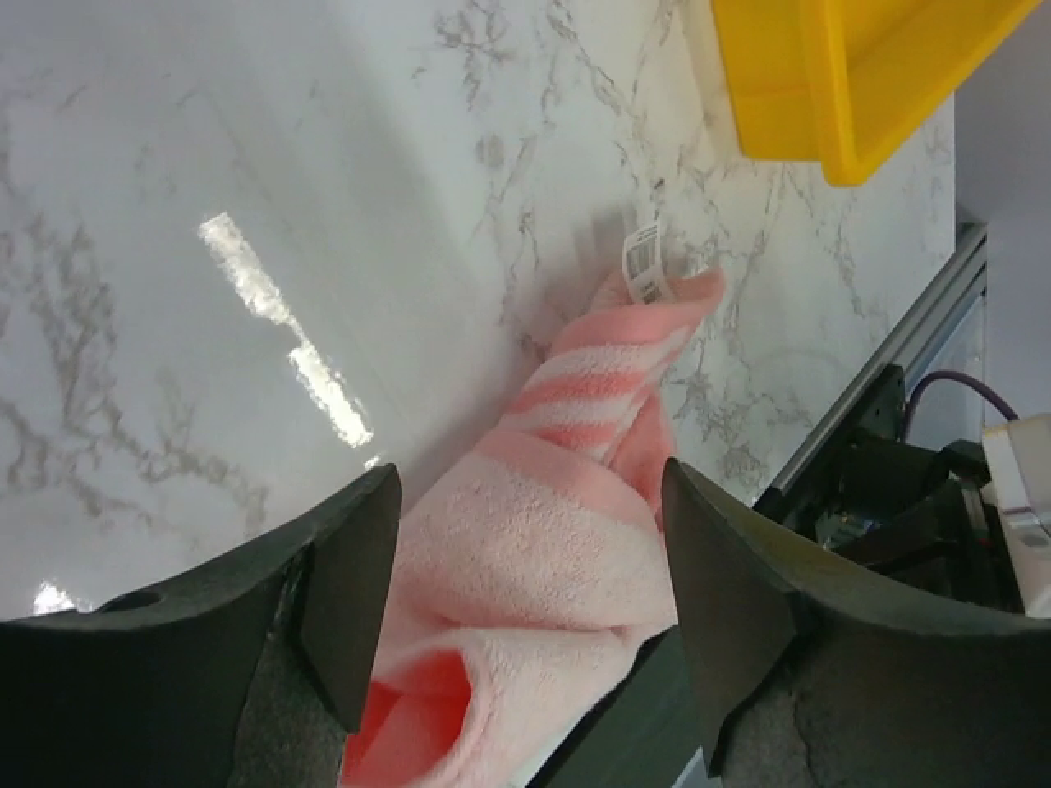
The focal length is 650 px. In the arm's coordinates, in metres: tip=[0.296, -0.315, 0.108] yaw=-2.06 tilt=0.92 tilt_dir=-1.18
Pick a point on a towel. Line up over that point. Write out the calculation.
Towel: pixel (531, 586)
Going straight down, the gripper lands at: (350, 404)
Offset right in the picture ≈ 0.041 m
Offset up in the picture ≈ -0.063 m
Picture right, in the arm's axes = (cos(yaw), sin(yaw)) = (cos(-2.06), sin(-2.06)) = (-0.470, -0.883)
Picture up, in the arm's axes = (-sin(yaw), cos(yaw)) = (0.883, -0.470)
Move = offset right × picture right + offset up × picture up = 0.041 × (-0.470, -0.883) + (-0.063) × (0.883, -0.470) = (-0.075, -0.007) m
Goal = tip + move = (0.296, -0.315) + (-0.075, -0.007) = (0.221, -0.322) m
Length of the move = √((-0.075)² + (-0.007)²) = 0.075 m
Lined up already (within 0.02 m)? 0.075 ≥ 0.02, so no
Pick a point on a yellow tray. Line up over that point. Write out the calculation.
Yellow tray: pixel (833, 81)
Going straight down, the gripper lands at: (350, 404)
Offset right in the picture ≈ 0.193 m
Offset up in the picture ≈ 0.121 m
Picture right, in the arm's axes = (cos(yaw), sin(yaw)) = (cos(-2.06), sin(-2.06)) = (-0.470, -0.883)
Picture up, in the arm's axes = (-sin(yaw), cos(yaw)) = (0.883, -0.470)
Move = offset right × picture right + offset up × picture up = 0.193 × (-0.470, -0.883) + 0.121 × (0.883, -0.470) = (0.016, -0.227) m
Goal = tip + move = (0.296, -0.315) + (0.016, -0.227) = (0.312, -0.542) m
Length of the move = √(0.016² + (-0.227)²) = 0.228 m
Lined up already (within 0.02 m)? 0.228 ≥ 0.02, so no
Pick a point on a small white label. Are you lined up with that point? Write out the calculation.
Small white label: pixel (644, 270)
Going straight down, the gripper lands at: (350, 404)
Offset right in the picture ≈ 0.139 m
Offset up in the picture ≈ 0.042 m
Picture right, in the arm's axes = (cos(yaw), sin(yaw)) = (cos(-2.06), sin(-2.06)) = (-0.470, -0.883)
Picture up, in the arm's axes = (-sin(yaw), cos(yaw)) = (0.883, -0.470)
Move = offset right × picture right + offset up × picture up = 0.139 × (-0.470, -0.883) + 0.042 × (0.883, -0.470) = (-0.028, -0.142) m
Goal = tip + move = (0.296, -0.315) + (-0.028, -0.142) = (0.268, -0.457) m
Length of the move = √((-0.028)² + (-0.142)²) = 0.145 m
Lined up (within 0.02 m)? 0.145 ≥ 0.02, so no
